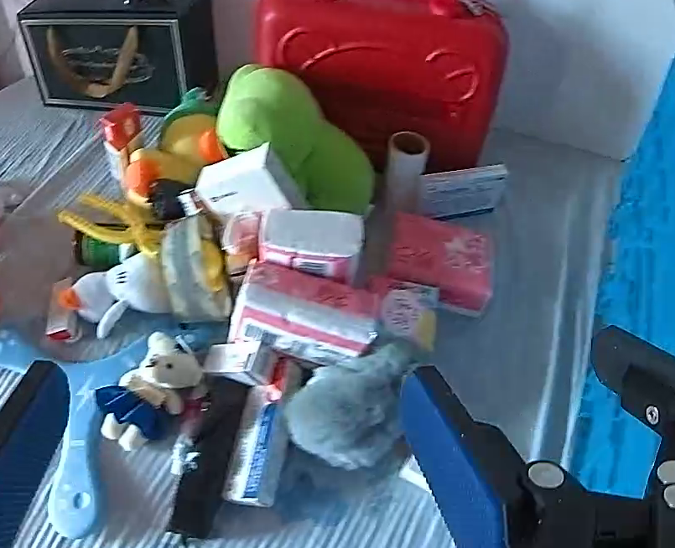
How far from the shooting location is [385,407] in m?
0.411

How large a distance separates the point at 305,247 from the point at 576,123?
21.58 inches

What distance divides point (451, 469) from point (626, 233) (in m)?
0.479

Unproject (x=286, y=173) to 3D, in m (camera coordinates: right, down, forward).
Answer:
(-0.048, -0.096, 0.484)

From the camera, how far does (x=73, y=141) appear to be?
0.667 meters

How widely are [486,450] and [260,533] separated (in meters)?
0.371

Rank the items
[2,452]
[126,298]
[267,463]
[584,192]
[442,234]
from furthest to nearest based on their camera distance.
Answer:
[584,192] → [442,234] → [126,298] → [267,463] → [2,452]

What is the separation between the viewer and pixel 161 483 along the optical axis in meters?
0.413

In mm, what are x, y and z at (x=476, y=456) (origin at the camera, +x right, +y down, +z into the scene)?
(27, 34, 90)

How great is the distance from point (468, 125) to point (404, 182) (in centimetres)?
10.5

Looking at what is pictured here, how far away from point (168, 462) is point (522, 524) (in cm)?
41.4

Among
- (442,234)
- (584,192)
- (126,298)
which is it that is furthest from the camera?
(584,192)

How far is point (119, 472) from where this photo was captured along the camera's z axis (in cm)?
41.1

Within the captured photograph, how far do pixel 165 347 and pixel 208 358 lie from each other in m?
0.043

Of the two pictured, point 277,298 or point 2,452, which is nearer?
point 2,452

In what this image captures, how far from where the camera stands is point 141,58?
62.8 cm

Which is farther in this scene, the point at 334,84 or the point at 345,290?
the point at 334,84

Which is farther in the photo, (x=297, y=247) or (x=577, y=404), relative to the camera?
(x=577, y=404)

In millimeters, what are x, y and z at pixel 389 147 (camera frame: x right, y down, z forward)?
(61, -141, 568)

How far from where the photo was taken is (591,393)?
0.415 m

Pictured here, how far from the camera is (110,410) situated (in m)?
0.412

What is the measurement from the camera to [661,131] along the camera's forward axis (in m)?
0.443

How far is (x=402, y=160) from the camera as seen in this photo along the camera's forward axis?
1.855 ft
